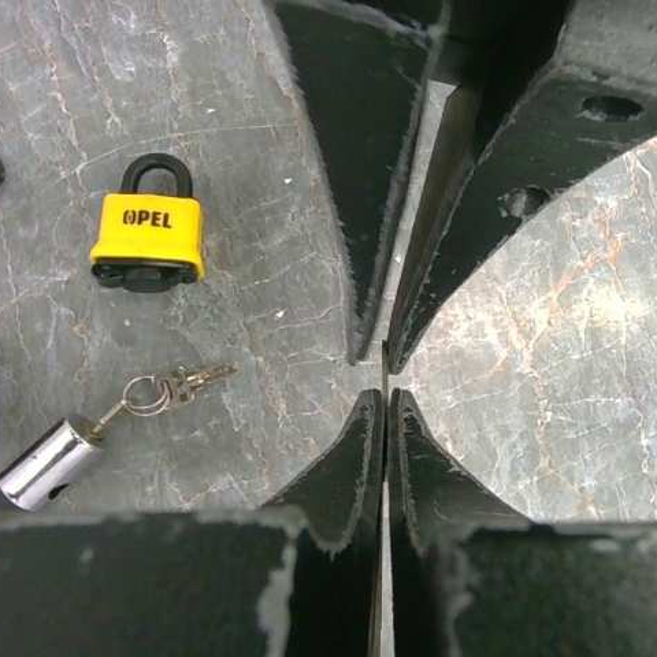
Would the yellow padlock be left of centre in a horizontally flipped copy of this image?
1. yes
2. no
2
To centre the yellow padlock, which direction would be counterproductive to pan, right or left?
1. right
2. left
1
